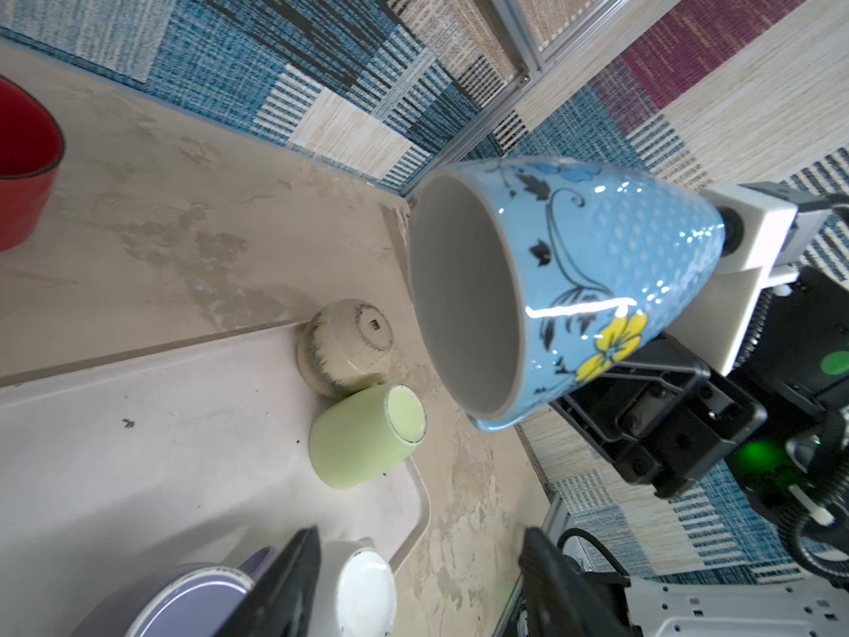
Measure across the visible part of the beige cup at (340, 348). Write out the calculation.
True size ≈ 10.8 cm
Opposite edges: (298, 366), (392, 328)
Apparent size = sqrt((392 - 298)^2 + (366 - 328)^2) = 101 px
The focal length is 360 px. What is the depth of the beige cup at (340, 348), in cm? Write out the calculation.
Distance = focal length * true size / apparent size = 360 * 10.8 / 101 = 38.5 cm
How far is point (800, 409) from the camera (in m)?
0.212
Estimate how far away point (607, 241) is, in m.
0.098
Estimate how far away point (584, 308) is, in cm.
9.4
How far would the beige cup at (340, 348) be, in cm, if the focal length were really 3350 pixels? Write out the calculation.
Distance = focal length * true size / apparent size = 3350 * 10.8 / 101 = 358.2 cm
